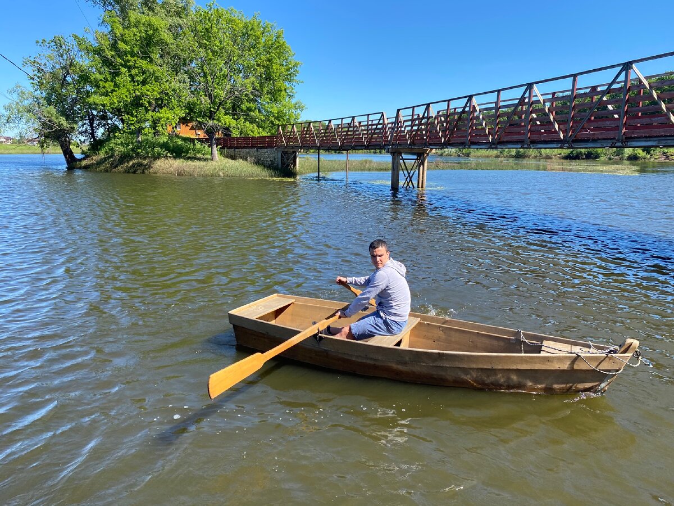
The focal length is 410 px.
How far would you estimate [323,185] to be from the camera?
3559 centimetres

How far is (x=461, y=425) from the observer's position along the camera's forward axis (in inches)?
200

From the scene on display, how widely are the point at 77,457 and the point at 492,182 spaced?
43.1 metres

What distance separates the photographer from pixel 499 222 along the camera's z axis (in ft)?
63.4

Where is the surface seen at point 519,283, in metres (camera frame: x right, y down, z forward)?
(4.65, 0.76, 10.49)

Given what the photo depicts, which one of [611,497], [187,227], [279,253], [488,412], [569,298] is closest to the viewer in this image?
[611,497]

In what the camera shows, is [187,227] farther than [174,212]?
No

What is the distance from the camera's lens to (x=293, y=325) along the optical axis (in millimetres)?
7684

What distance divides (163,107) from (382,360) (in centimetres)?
4505

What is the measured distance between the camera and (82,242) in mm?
13625

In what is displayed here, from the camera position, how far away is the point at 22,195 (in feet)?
78.9

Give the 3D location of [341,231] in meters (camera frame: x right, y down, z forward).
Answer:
(0.17, -0.86, 16.48)

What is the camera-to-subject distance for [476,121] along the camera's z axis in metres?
20.8

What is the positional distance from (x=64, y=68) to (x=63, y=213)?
3472cm

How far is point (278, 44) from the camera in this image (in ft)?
144

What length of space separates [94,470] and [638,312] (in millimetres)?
9797

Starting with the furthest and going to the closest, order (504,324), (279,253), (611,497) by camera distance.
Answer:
(279,253) → (504,324) → (611,497)

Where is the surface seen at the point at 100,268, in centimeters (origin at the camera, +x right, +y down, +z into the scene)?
(-634, 41, 1105)

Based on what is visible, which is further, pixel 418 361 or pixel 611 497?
pixel 418 361

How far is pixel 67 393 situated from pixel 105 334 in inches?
70.9

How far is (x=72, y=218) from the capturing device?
17.5 metres

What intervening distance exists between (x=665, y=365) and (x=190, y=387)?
721 cm

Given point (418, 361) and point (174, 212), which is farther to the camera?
point (174, 212)
